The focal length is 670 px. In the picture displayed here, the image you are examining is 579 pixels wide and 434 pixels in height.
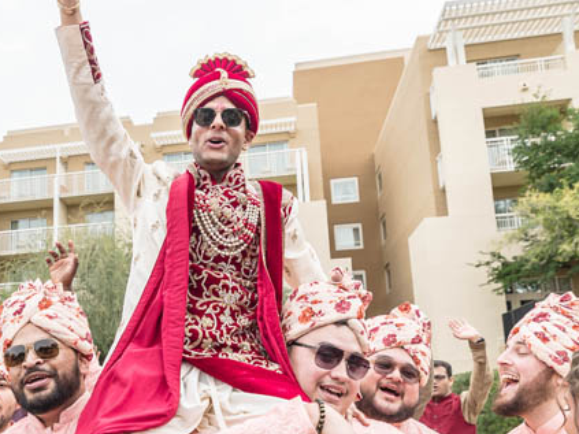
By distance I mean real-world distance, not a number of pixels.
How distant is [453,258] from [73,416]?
22.2 metres

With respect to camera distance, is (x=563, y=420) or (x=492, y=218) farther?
(x=492, y=218)

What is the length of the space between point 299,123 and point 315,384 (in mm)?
28732

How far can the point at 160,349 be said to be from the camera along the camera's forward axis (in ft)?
7.73

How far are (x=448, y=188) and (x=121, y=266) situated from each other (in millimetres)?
11603

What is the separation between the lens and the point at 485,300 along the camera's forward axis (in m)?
23.6

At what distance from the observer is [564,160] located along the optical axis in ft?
76.2

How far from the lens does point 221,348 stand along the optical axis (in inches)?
96.2

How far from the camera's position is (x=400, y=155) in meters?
29.5

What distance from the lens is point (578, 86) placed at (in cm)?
2521

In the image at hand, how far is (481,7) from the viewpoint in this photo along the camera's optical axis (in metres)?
25.9

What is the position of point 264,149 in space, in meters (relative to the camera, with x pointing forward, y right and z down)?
(29.38, -1.20, -2.79)

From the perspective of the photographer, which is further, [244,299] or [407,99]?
[407,99]

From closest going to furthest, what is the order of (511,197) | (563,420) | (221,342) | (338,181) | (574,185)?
(221,342) → (563,420) → (574,185) → (511,197) → (338,181)

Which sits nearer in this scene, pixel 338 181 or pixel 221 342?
pixel 221 342

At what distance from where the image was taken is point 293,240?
304 centimetres

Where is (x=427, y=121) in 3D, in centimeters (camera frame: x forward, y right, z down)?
(2668, 491, -343)

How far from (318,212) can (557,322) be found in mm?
23554

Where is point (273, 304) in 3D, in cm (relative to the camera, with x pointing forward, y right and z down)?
(260, -7, 34)

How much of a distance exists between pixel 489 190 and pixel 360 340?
22.9 meters

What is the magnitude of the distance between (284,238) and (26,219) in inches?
1212

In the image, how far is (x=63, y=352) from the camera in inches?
107

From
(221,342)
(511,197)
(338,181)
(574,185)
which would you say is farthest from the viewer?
(338,181)
